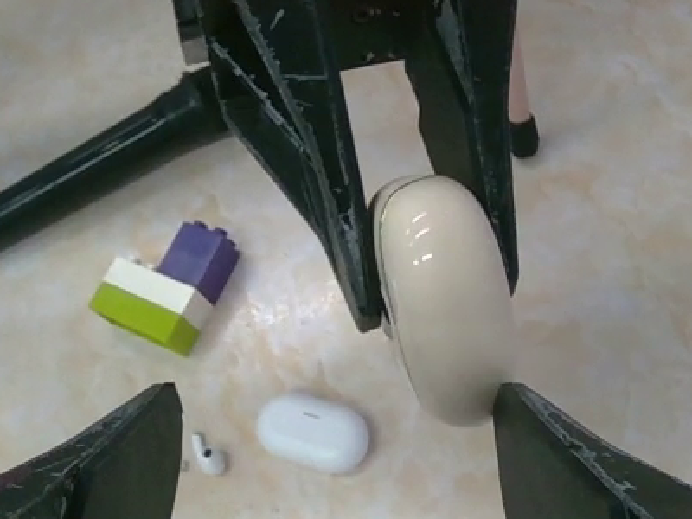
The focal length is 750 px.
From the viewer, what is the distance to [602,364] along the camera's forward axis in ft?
1.406

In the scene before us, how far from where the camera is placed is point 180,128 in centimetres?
52.7

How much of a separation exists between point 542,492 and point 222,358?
384 millimetres

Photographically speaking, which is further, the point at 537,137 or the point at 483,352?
the point at 537,137

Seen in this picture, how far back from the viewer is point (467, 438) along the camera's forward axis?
0.426 m

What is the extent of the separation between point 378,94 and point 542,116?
0.117m

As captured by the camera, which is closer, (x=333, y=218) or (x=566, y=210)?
(x=333, y=218)

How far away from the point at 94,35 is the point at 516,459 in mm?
595

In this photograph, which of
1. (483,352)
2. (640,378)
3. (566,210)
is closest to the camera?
(483,352)

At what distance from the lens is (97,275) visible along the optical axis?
0.526 meters

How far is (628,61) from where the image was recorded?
51.3 centimetres

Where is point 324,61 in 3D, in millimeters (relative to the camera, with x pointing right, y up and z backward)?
(-4, 39, -150)

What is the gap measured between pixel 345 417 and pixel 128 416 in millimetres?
313

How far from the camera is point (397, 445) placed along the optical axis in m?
0.433

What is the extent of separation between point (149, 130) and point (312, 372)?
8.16 inches

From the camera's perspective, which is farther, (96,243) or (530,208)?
(96,243)

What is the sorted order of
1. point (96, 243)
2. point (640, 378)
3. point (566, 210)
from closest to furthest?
1. point (640, 378)
2. point (566, 210)
3. point (96, 243)

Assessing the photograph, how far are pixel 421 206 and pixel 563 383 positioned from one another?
0.314m

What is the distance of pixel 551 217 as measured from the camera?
475mm

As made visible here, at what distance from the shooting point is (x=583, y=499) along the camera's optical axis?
0.093 metres

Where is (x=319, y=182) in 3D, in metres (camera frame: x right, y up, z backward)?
(-0.006, 0.016, -0.161)

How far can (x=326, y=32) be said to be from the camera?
5.92 inches

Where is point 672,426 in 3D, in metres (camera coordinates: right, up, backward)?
(0.181, -0.093, -0.406)
